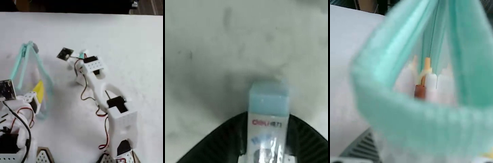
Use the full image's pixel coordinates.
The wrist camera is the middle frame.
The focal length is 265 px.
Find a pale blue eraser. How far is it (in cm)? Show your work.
Pixel: (267, 146)
Opposite edges: (246, 148), (284, 150)
Apparent size = √((284 − 246)² + (150 − 148)²) = 38 px
Real size ≈ 1.7 cm
Depth = focal length × real size / apparent size = 265 × 1.7 / 38 = 11.9 cm
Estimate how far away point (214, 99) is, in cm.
12.4
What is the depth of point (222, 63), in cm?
11.9
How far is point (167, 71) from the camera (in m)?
0.117
